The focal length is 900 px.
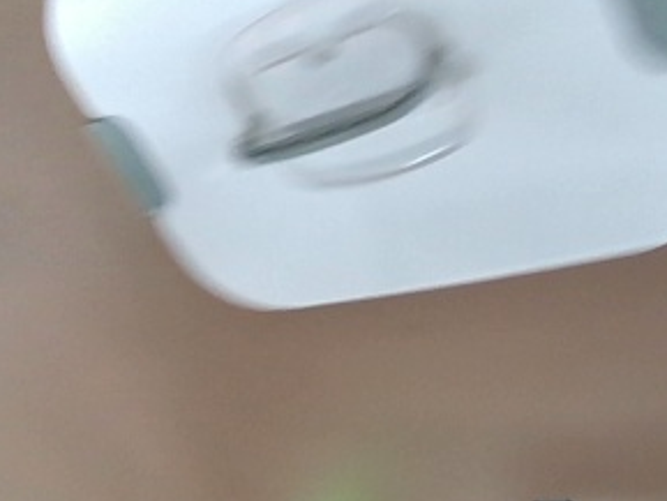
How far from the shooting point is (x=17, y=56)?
73.6 centimetres

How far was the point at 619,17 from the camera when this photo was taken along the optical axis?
1.144ft

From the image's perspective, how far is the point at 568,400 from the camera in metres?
0.695

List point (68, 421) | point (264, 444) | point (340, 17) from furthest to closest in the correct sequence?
point (68, 421)
point (264, 444)
point (340, 17)

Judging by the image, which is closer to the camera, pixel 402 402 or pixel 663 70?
pixel 663 70

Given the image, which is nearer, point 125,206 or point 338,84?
point 338,84

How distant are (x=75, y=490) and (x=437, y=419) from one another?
0.583 metres

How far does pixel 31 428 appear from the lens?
1.107m

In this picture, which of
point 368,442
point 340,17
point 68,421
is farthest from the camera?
point 68,421

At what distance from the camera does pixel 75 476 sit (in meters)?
1.127

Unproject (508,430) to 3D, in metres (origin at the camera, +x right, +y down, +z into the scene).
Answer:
(0.144, 0.147, 0.742)

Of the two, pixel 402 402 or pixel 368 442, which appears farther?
pixel 368 442

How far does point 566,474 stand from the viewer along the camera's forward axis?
743mm

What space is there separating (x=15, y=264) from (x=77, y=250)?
0.102 m

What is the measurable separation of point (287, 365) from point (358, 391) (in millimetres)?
71

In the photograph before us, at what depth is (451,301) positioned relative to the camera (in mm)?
687

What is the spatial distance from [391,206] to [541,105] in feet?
0.338

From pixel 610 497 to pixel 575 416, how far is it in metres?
0.089

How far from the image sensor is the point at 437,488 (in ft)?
2.718

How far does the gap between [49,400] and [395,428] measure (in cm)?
45.5

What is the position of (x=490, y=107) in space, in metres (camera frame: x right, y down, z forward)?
(0.070, -0.064, 0.399)

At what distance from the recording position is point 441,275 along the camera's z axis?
47.4cm

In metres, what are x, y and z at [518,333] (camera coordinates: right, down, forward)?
(0.139, 0.062, 0.677)
